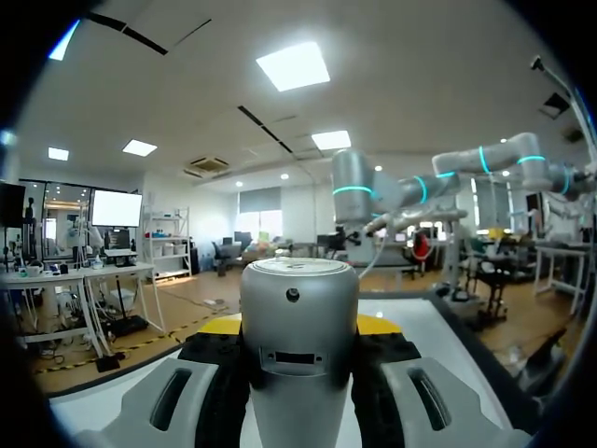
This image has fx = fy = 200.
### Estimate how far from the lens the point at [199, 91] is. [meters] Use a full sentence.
In camera coordinates, the point at [199, 91] has a depth of 1.6m.

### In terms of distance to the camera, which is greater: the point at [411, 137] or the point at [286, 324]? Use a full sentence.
Of the point at [411, 137] and the point at [286, 324], the one sitting further away is the point at [411, 137].

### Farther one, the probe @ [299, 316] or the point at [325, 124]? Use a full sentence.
Between the probe @ [299, 316] and the point at [325, 124], the greater distance from the camera belongs to the point at [325, 124].

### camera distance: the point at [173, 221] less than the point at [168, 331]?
No

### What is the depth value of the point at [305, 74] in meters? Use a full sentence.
The z-distance from the camera to the point at [305, 74] is 1.5m.

